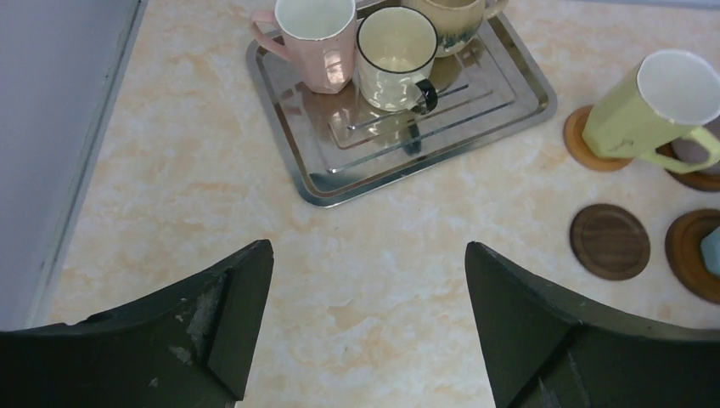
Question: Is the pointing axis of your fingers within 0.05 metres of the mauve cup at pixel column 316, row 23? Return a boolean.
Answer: False

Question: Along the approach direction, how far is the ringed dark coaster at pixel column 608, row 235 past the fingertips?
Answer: 6.3 inches

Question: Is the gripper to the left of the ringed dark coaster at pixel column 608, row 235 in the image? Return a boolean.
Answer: True

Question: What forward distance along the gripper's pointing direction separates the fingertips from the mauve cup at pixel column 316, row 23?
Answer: 12.7 inches

